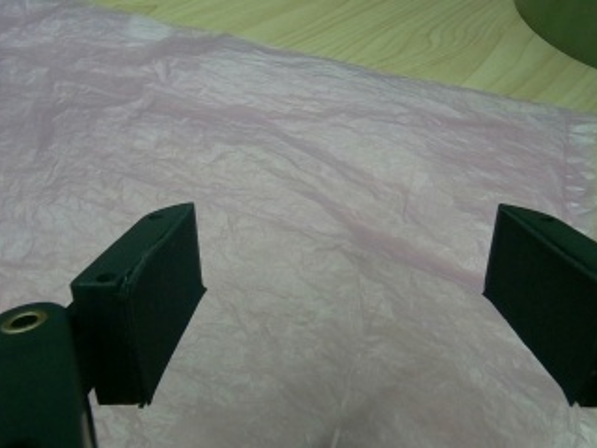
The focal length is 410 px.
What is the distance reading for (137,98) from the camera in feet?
0.707

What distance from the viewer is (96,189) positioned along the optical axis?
18.2 cm

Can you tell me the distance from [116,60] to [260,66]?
83mm

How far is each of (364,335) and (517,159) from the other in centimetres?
11.6

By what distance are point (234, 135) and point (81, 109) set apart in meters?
0.083

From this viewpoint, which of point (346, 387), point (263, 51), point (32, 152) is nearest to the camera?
point (346, 387)

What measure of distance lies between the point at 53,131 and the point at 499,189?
0.707 ft

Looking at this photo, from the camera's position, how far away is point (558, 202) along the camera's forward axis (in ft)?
0.574

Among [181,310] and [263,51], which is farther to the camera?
[263,51]

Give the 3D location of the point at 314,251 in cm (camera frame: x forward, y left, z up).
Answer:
(16.4, -0.7, -1.1)

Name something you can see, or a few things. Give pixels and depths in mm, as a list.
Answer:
- wrinkled bag [308, 187]: 181 mm

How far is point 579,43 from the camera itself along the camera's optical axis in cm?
22.5

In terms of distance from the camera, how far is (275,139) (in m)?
0.198

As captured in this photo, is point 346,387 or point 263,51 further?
point 263,51

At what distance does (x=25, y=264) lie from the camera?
6.40 inches

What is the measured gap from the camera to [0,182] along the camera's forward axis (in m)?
0.185

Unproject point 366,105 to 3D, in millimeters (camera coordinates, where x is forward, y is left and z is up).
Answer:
(210, -36, 62)

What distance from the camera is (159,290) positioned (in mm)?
80
